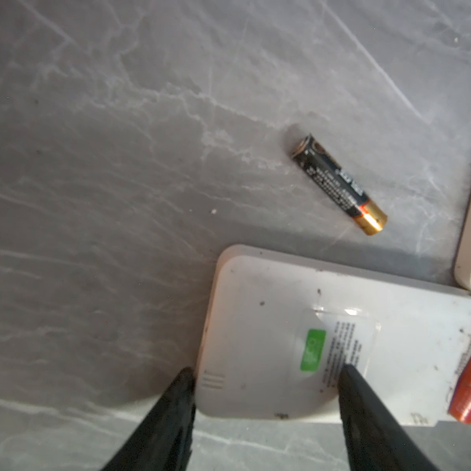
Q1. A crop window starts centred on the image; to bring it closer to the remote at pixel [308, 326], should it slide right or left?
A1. right

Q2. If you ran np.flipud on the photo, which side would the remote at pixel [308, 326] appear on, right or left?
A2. right

